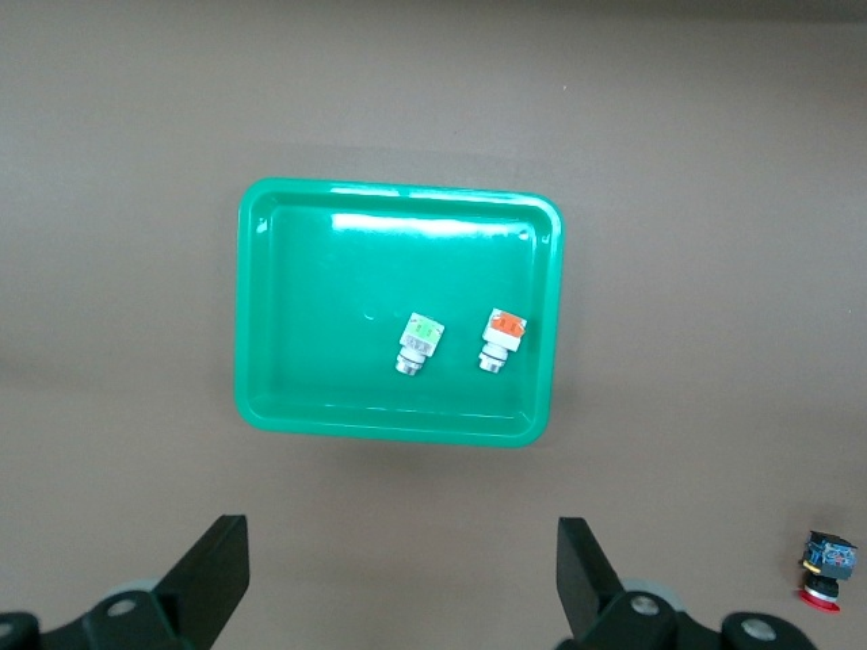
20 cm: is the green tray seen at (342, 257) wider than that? yes
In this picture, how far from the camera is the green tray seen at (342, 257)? 56.5 cm
